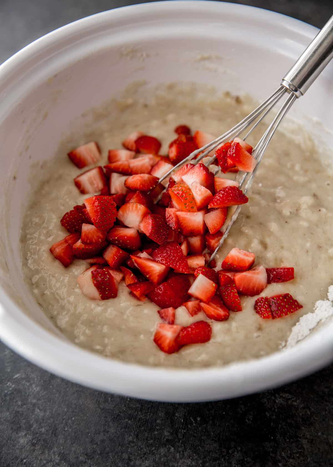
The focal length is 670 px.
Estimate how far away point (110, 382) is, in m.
0.34
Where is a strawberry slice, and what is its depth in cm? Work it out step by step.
Pixel: (228, 197)
Edges: (209, 202), (246, 196)
Size in pixels = sqrt((246 - 209)^2 + (202 - 196)^2) = 37 px
Physical size: about 2.4 cm
Depth = focal length * physical size / size in pixels = 670 * 2.4 / 37 = 43.5 cm
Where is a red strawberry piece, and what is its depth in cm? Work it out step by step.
Pixel: (170, 292)
Edges: (151, 301), (189, 282)
Size in pixels = sqrt((189 - 151)^2 + (301 - 282)^2) = 42 px
Physical size: about 2.6 cm
Depth = focal length * physical size / size in pixels = 670 * 2.6 / 42 = 41.5 cm
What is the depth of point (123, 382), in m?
0.34
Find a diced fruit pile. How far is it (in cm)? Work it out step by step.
Pixel: (165, 233)
Edges: (78, 147), (275, 317)
Size in pixels = sqrt((275 - 78)^2 + (317 - 147)^2) = 260 px
Physical size: about 16.7 cm
Depth = focal length * physical size / size in pixels = 670 * 16.7 / 260 = 43.0 cm
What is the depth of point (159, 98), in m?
0.51
